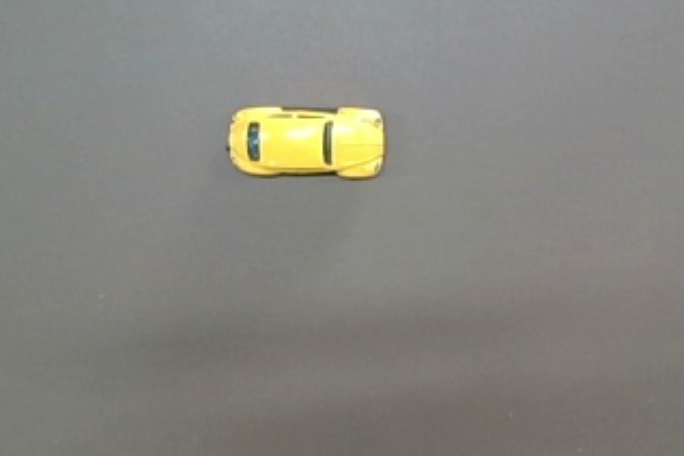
Is the yellow beetle car more than 2.2 inches in width? -> No
How big is the yellow beetle car along its longest side? -> 4.1 inches
